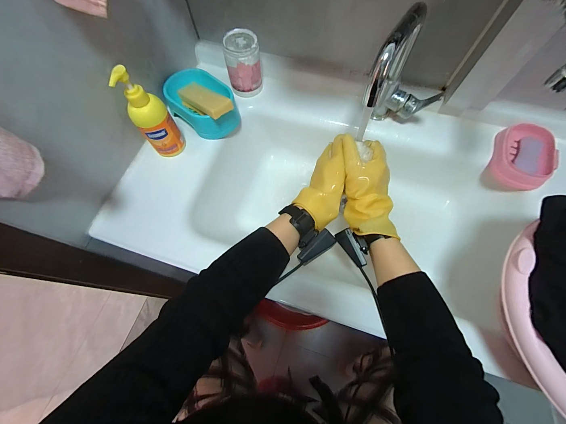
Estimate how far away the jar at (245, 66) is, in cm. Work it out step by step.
Edges: (238, 28), (246, 97)
Actual size ≈ 15.3 cm
Apparent size = √((246 - 238)² + (97 - 28)²) = 69 px
Focal length ≈ 250 px
Depth = focal length · actual size / apparent size = 250 · 15.3 / 69 = 55.4 cm
